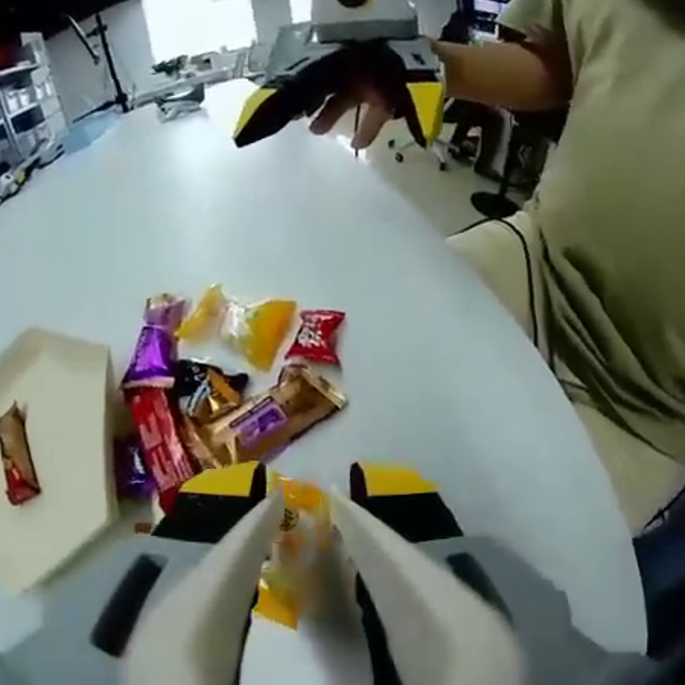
Let me know the depth of the brown snack seen at (271, 420). Report lengths in mm. Number only.
159
How wide is the brown snack seen at (271, 420), for grasping purposes (mm)? Number only.
28
